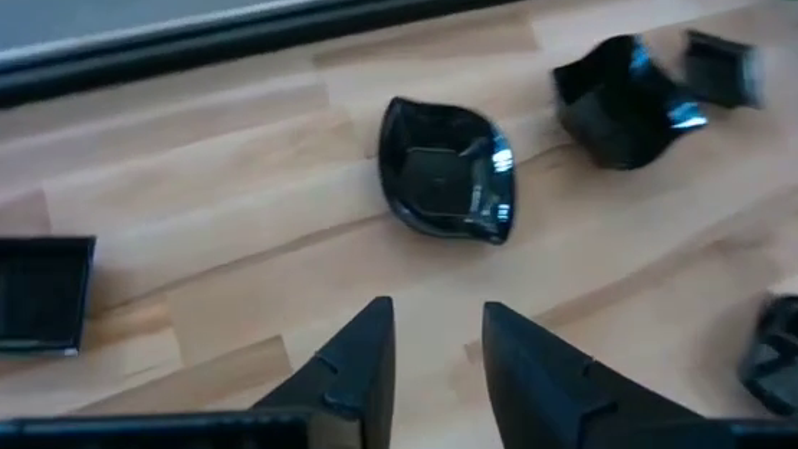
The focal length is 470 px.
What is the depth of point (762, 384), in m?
0.273
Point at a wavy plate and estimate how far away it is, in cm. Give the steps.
Position in the image: (445, 170)
Endpoints: (378, 161), (515, 180)
Span in pixels = sqrt((515 - 378)^2 + (180 - 161)^2) = 138 px
Actual span ≈ 8.4 cm
Depth = focal length * actual span / span in pixels = 470 * 8.4 / 138 = 28.6 cm
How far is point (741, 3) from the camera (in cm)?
40.9
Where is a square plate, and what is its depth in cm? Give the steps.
Position in the image: (17, 295)
Endpoints: (17, 238), (17, 354)
Span in pixels = 354 - 238 = 116 px
Actual span ≈ 6.0 cm
Depth = focal length * actual span / span in pixels = 470 * 6.0 / 116 = 24.3 cm
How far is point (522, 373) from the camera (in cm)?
8.0
